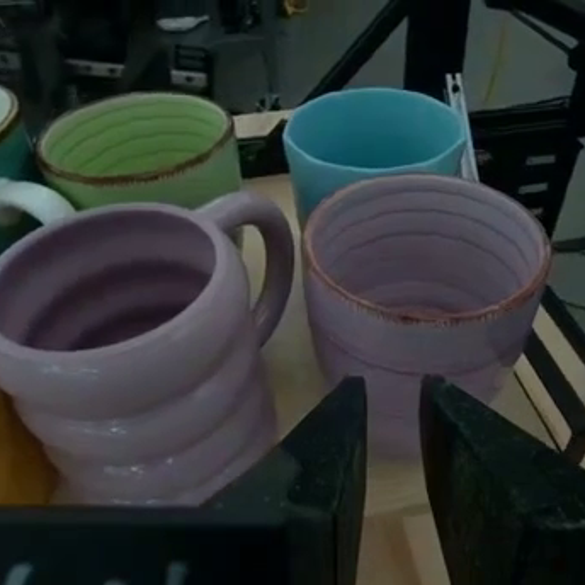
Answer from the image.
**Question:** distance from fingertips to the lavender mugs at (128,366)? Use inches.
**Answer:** 3.4 inches

